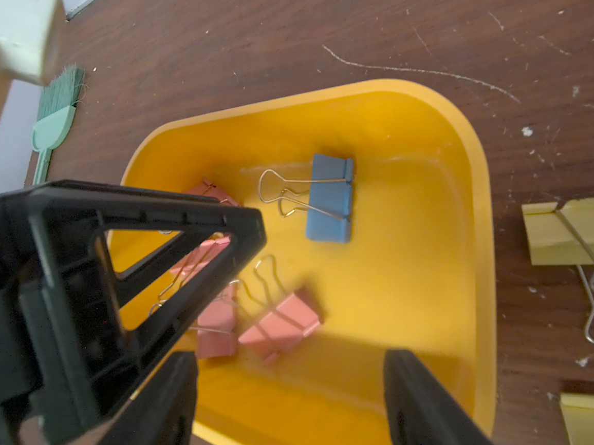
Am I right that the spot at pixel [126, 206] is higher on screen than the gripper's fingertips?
Yes.

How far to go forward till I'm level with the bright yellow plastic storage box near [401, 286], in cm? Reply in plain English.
The axial distance from the jaws to the bright yellow plastic storage box near [401, 286] is 8.7 cm.

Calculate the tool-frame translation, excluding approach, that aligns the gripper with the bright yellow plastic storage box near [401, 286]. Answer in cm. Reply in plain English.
To line the gripper up with the bright yellow plastic storage box near [401, 286] in its own frame, it should move 7.1 cm right and 5.2 cm down.

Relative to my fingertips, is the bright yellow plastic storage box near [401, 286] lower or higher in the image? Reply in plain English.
The bright yellow plastic storage box near [401, 286] is higher in the image.

